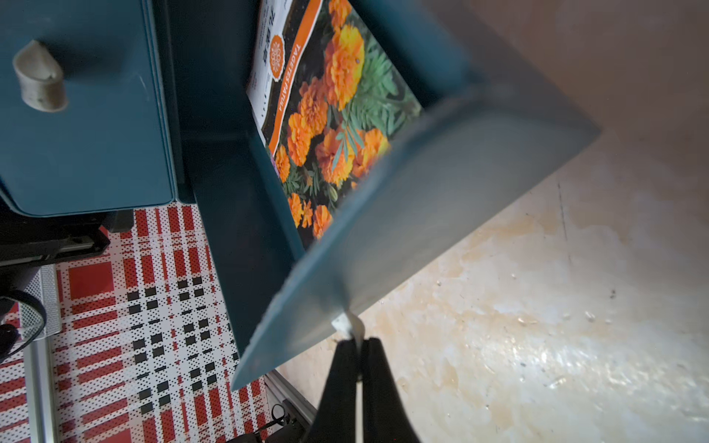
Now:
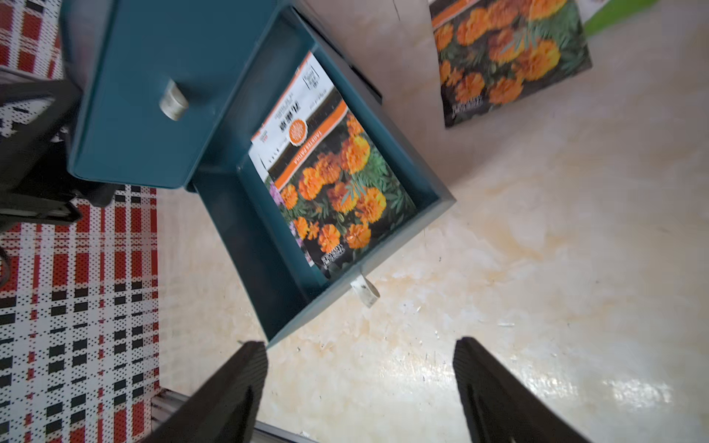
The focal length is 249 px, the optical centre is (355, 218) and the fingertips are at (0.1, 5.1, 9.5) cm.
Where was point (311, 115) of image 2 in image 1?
[286, 19]
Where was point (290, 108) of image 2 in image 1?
[268, 22]
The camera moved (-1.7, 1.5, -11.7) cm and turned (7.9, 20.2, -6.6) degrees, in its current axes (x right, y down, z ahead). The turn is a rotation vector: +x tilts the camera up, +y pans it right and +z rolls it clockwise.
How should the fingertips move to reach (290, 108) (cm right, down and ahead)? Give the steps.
Same point in image 1: (268, 22)
Lens distortion: small
With the camera's turn undone = (268, 22) rotated by (-7.9, -20.2, 6.6) degrees = (193, 29)
Disparity in x = 193 - 290 = -97 px
Pixels from centre = 193 - 355 = -162 px
Depth = (focal length * move right - pixels from centre * move ahead) / disparity = (249 * (-1.7) - (-162) * (-11.7)) / (-97) = (-423.3 - 1895.4) / (-97) = -2318.7 / (-97) = 23.9 cm
Right of the camera ~ -6.3 cm
Down from the camera ~ -9.8 cm
Offset = (right, down, depth) - fingertips = (-6.3, -9.8, 23.9) - (0.1, 5.1, 9.5) = (-6.4, -14.9, 14.4) cm
Between the fingers? no
